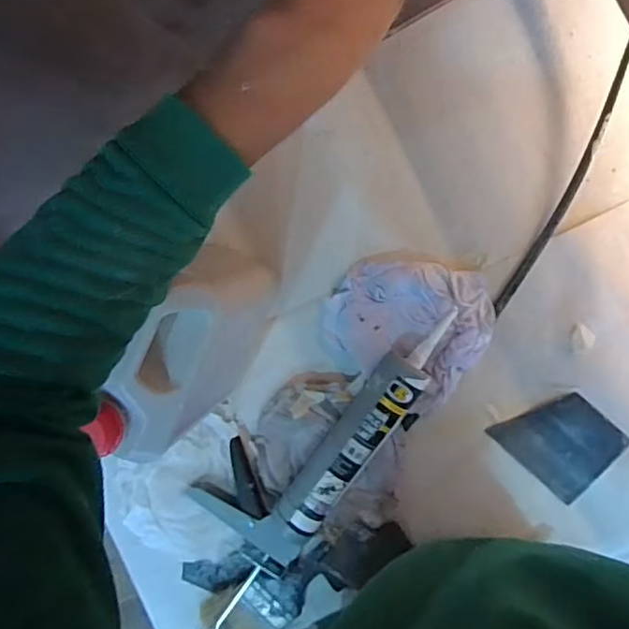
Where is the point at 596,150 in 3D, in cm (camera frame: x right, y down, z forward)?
(29.1, -17.0, 57.1)

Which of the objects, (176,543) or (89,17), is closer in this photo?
(89,17)

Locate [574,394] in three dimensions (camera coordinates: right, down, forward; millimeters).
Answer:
(276, 83, 618)

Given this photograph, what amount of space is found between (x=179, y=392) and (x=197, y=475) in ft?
0.810

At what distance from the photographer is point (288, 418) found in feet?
2.179

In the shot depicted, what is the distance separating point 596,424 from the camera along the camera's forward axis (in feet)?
2.030

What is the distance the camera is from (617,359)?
1.988ft

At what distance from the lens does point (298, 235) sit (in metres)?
0.639

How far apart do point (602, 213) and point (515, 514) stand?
335 mm

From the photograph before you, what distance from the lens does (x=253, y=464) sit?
26.43 inches

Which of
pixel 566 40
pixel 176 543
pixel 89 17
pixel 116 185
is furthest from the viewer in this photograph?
pixel 176 543

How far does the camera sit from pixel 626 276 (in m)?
0.593

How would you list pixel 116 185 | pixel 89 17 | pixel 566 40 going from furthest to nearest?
pixel 566 40, pixel 89 17, pixel 116 185

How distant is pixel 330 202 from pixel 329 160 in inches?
1.86

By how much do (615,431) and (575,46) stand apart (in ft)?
1.331

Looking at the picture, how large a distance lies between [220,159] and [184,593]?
0.616 metres

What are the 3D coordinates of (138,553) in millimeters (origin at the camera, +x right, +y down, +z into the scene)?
(-211, 284, 713)

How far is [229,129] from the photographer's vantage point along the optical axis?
0.878 ft

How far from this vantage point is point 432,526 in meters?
0.653

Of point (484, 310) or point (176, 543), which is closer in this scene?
point (484, 310)

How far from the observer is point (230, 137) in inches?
10.62

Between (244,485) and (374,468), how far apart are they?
0.147 metres
